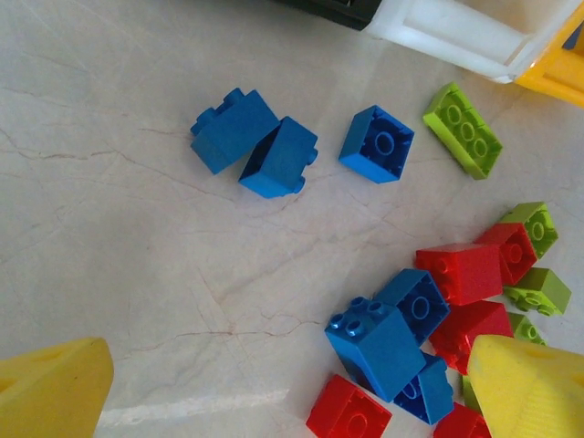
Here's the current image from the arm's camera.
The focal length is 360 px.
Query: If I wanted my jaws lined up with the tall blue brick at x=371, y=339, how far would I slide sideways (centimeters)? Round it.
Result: 4 centimeters right
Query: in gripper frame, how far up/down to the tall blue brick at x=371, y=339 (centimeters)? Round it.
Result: 6 centimeters down
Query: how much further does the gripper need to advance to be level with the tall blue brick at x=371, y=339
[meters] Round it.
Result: 0.07 meters
